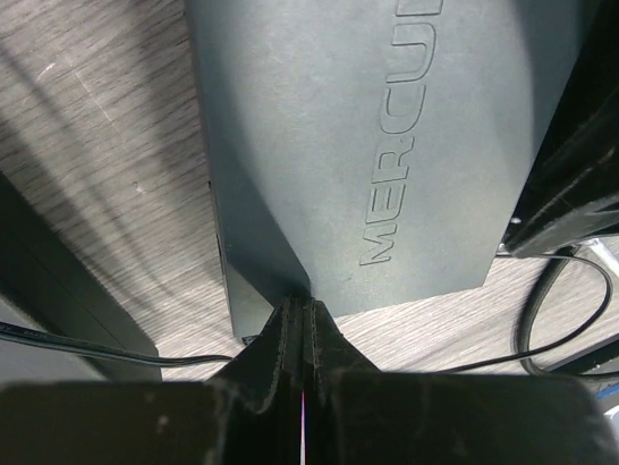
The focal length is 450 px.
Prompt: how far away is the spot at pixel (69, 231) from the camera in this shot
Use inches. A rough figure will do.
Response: That's 5 inches.

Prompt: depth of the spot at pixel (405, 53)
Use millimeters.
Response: I'd say 107 millimeters.

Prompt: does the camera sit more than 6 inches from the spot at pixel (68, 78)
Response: no

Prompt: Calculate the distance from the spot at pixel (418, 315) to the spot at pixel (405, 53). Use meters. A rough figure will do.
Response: About 0.15 meters, straight-line.

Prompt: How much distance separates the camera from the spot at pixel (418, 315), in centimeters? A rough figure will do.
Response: The camera is 22 centimeters from the spot at pixel (418, 315).

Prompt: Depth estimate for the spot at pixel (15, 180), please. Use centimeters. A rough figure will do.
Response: Close to 12 centimeters.

